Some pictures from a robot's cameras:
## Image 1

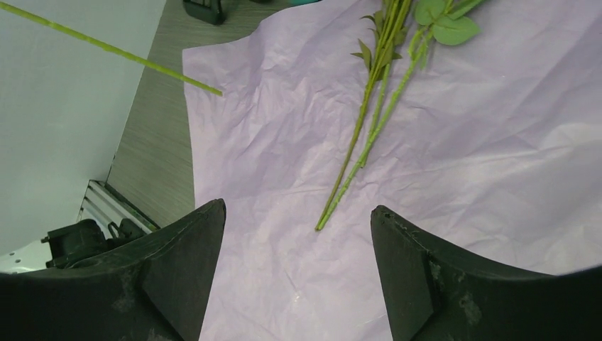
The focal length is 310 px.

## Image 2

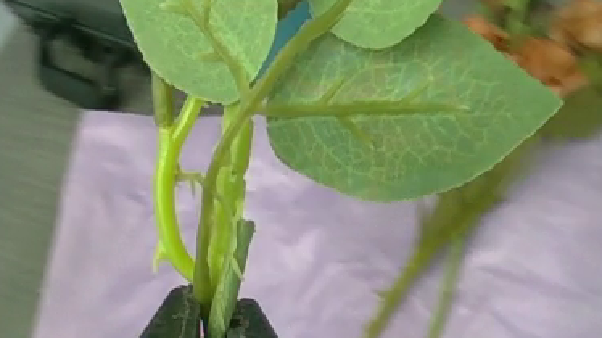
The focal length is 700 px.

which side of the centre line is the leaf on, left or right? right
